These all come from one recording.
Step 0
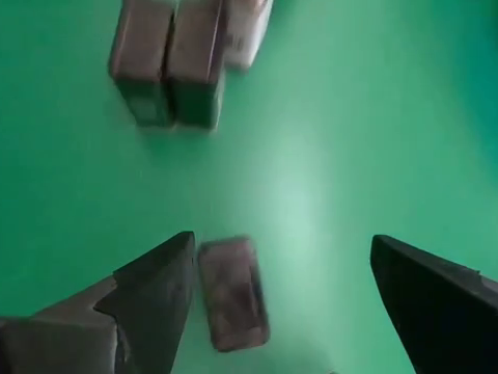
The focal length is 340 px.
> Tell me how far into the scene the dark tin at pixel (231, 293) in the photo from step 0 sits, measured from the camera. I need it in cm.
17.1 centimeters
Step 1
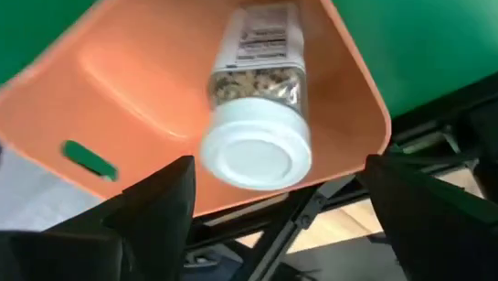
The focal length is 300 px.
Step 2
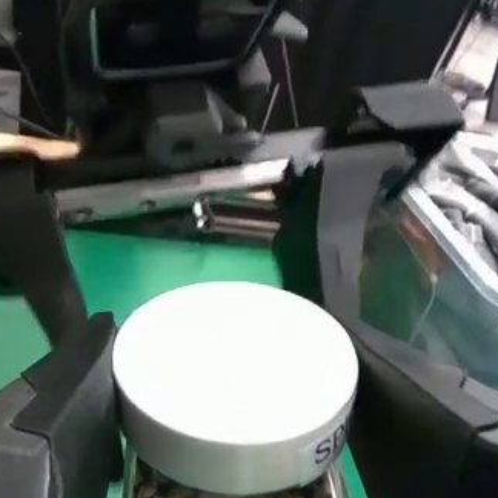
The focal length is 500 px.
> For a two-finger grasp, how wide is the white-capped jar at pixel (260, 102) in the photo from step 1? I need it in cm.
4.0 centimeters
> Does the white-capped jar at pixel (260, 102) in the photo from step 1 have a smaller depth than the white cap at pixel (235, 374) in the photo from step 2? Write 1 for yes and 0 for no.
0
